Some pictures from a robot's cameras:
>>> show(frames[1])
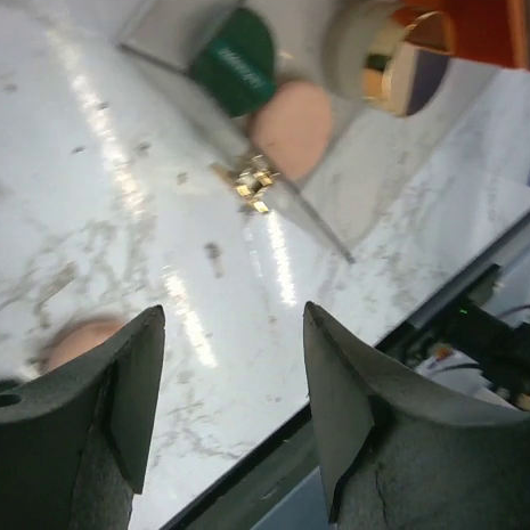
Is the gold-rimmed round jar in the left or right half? Right
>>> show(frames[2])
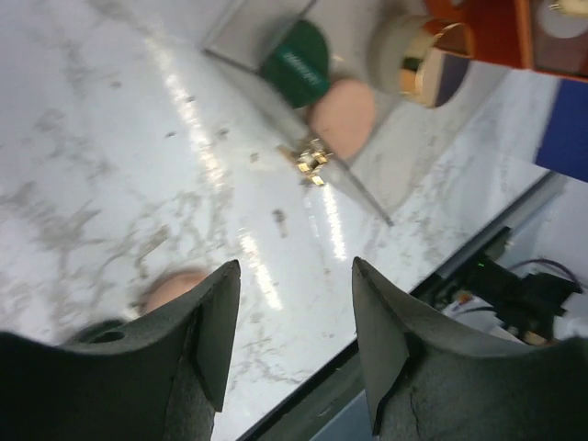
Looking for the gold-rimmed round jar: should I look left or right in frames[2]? Right
